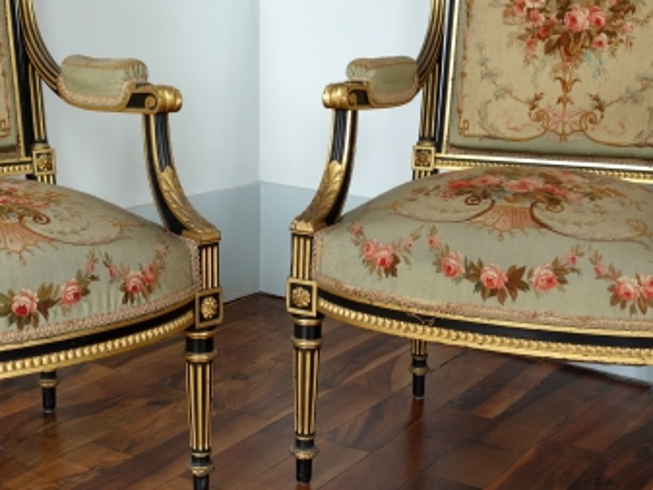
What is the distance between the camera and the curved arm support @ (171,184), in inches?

86.8 inches or so.

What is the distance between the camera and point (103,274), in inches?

80.1 inches or so.

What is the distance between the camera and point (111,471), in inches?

94.0 inches or so.

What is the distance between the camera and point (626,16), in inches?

95.0 inches or so.

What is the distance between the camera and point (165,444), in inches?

98.0 inches or so.

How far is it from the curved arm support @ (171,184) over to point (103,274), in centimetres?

It comes to 22.2 centimetres.

